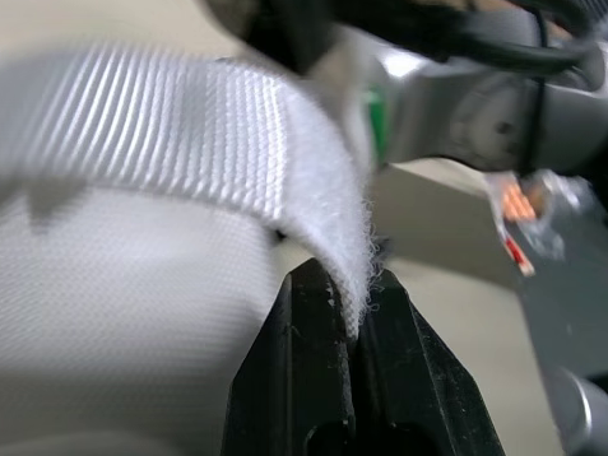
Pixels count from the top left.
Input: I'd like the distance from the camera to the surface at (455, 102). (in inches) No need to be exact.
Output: 8 in
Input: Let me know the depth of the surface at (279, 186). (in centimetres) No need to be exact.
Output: 7 cm
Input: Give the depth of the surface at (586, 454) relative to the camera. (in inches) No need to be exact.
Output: 14 in
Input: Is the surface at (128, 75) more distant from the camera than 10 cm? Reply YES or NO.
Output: NO
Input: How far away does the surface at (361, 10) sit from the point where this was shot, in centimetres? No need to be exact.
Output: 11 cm
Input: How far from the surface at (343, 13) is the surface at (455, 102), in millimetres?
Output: 105 mm
